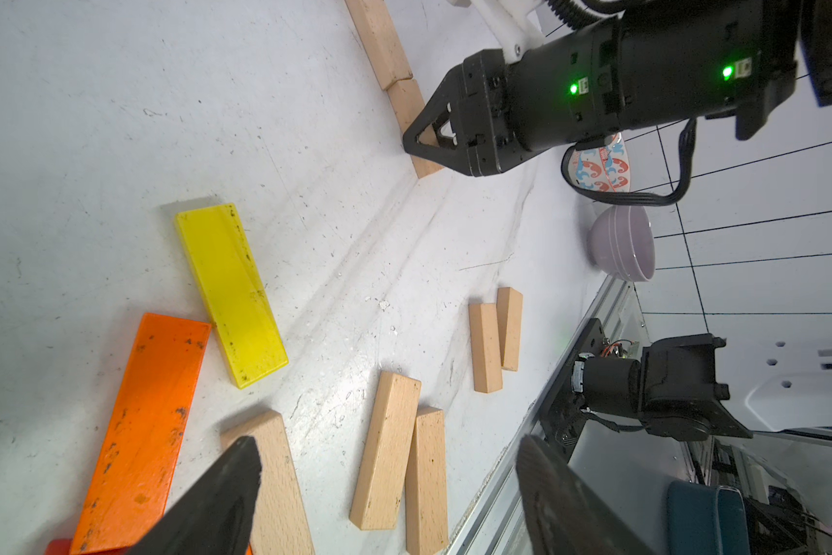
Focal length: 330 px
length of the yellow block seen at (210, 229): 3.5 in
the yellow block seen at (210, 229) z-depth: 6.6 in
